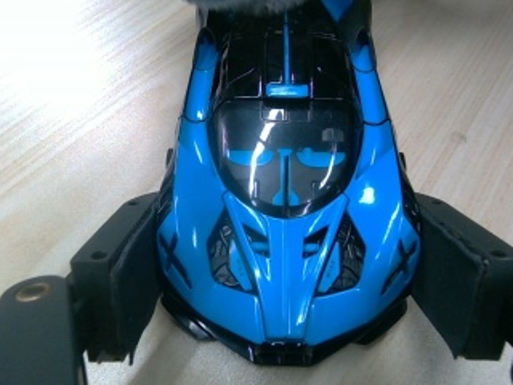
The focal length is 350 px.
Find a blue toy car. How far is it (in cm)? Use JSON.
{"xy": [287, 212], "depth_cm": 8.0}
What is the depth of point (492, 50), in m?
0.154
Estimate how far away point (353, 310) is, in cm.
7.4
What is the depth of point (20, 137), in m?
0.132
